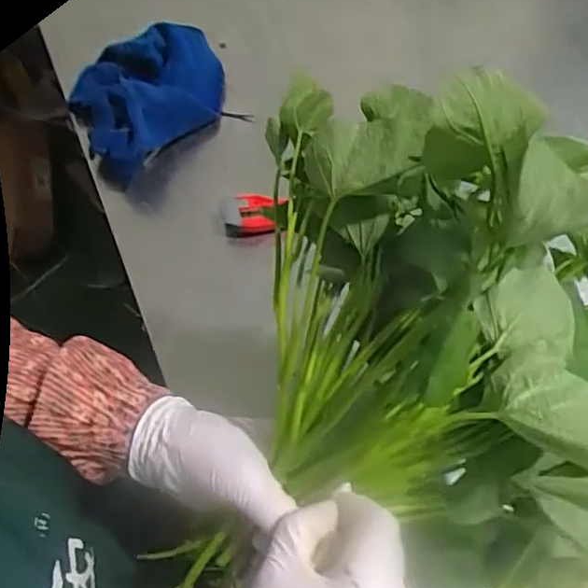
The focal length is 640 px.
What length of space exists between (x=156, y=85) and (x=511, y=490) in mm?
559

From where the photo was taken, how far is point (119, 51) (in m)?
0.78

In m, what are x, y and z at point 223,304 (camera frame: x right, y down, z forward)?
(-0.068, 0.010, 0.618)

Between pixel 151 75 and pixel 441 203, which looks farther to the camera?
pixel 151 75

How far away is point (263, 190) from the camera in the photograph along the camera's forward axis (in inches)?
26.68

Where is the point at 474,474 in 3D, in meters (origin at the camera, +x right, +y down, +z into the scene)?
(0.103, 0.103, 0.364)

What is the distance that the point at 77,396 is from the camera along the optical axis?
0.40m

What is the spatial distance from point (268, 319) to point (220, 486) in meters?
0.24

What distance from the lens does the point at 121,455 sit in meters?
0.40

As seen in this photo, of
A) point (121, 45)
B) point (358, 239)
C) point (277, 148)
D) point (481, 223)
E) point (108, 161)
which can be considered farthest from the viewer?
point (121, 45)

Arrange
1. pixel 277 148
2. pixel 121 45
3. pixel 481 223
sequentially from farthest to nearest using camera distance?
pixel 121 45, pixel 277 148, pixel 481 223

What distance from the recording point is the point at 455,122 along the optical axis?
0.865 feet

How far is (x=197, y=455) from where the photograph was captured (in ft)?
1.23

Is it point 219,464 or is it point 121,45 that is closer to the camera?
point 219,464

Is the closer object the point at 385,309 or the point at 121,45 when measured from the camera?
the point at 385,309

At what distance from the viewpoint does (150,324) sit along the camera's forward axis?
0.61 metres

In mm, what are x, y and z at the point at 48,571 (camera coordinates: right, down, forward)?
(-127, 144, 331)

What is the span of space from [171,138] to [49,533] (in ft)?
1.59

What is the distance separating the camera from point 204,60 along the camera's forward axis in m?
0.75

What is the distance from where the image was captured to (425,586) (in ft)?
1.58

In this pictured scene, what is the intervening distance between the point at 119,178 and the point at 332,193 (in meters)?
0.44

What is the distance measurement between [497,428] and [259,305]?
0.957 ft

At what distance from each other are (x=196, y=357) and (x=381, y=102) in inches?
12.91
